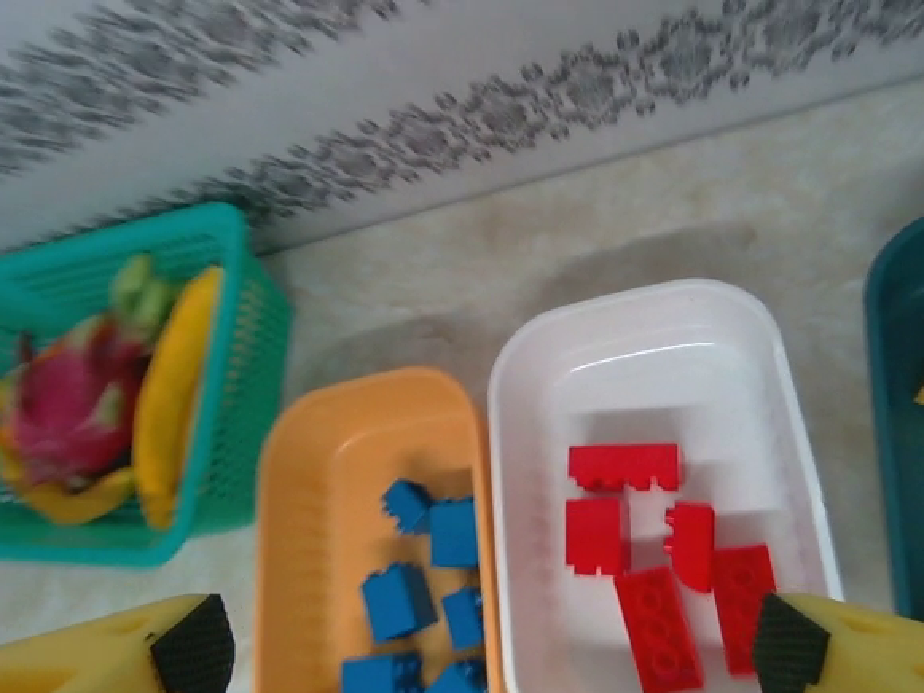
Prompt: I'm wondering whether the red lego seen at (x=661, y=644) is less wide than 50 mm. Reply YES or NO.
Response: YES

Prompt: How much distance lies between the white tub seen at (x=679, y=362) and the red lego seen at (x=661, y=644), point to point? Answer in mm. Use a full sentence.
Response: The distance of the white tub seen at (x=679, y=362) from the red lego seen at (x=661, y=644) is about 167 mm.

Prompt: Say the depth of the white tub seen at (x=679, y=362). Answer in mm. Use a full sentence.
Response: From where the picture was taken, the white tub seen at (x=679, y=362) is about 395 mm away.

